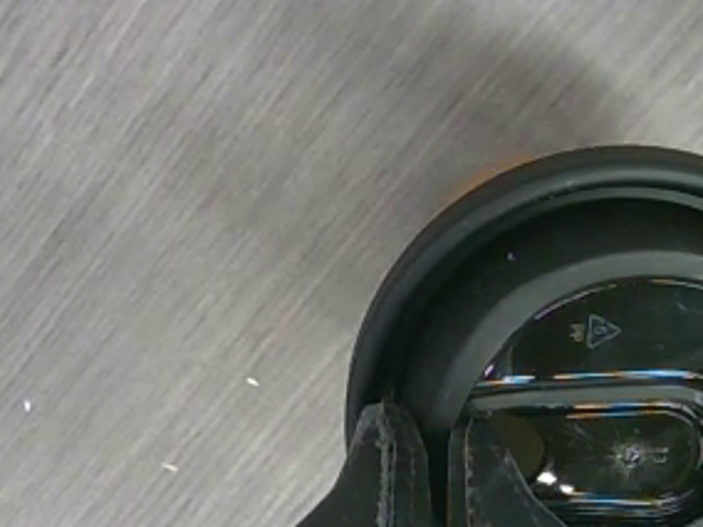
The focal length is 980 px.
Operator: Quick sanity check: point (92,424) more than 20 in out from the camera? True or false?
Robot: false
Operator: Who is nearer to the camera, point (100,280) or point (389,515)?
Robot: Closer: point (389,515)
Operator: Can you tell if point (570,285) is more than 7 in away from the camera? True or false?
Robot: false
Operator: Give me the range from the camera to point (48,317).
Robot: That's 10.3 in.
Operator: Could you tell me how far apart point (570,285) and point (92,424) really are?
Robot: Just about 6.9 in.
